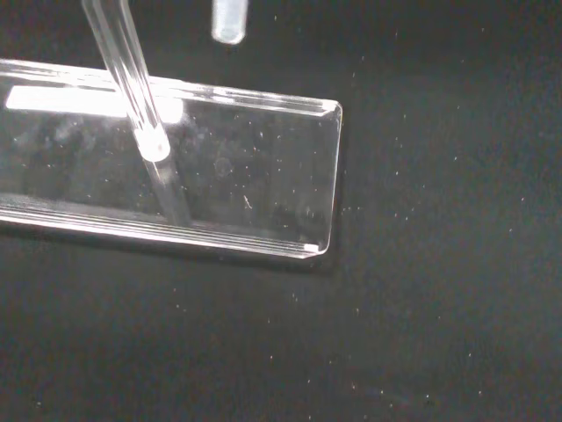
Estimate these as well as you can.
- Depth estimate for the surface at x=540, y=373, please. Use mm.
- The camera is separated from the surface at x=540, y=373 by 264 millimetres.
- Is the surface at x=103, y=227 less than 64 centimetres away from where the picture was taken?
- Yes
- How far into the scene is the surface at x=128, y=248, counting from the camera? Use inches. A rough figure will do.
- The distance between the lens and the surface at x=128, y=248 is 11 inches.
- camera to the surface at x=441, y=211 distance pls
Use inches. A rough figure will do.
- The surface at x=441, y=211 is at a depth of 11 inches.
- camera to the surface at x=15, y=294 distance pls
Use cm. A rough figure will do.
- Relative to the camera, the surface at x=15, y=294 sits at a depth of 27 centimetres.
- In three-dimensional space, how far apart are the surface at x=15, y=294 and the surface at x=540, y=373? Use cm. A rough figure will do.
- The direct distance between the surface at x=15, y=294 and the surface at x=540, y=373 works out to 26 centimetres.
